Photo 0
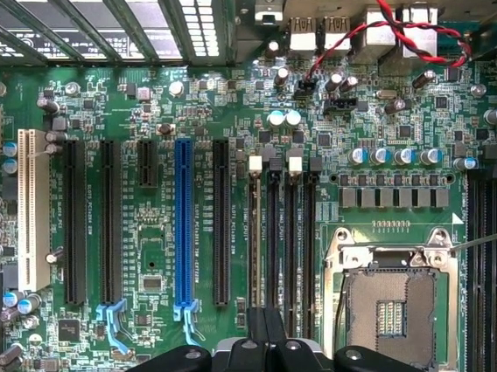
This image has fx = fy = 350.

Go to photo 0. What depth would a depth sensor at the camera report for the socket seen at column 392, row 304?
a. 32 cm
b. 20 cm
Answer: b
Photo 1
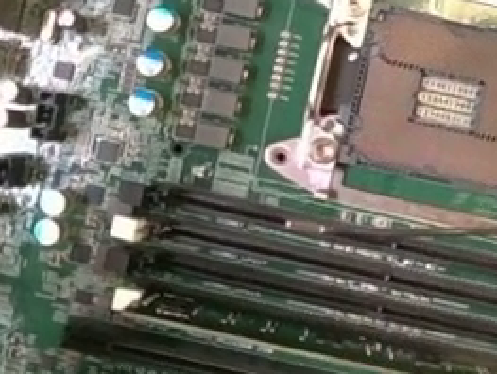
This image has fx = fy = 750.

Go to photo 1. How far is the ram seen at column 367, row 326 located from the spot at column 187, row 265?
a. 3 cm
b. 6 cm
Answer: b
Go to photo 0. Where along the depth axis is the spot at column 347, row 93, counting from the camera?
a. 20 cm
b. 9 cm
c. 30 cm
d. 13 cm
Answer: a
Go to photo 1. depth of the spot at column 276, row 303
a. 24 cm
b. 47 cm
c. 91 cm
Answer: a
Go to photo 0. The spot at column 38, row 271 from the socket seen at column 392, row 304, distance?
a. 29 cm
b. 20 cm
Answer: b
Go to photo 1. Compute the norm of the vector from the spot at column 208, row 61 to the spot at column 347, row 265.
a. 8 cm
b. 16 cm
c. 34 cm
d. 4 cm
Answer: a
